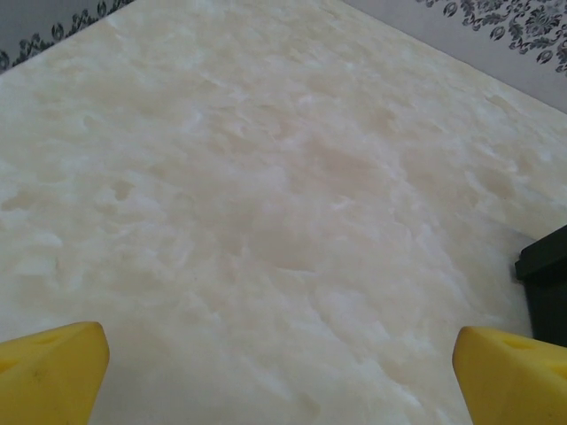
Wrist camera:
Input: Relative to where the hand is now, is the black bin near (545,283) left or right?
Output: right
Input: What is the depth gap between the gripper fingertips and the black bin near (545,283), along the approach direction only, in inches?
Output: 4.4 in
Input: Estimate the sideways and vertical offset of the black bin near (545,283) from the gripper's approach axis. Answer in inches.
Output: right: 6.7 in, down: 2.6 in
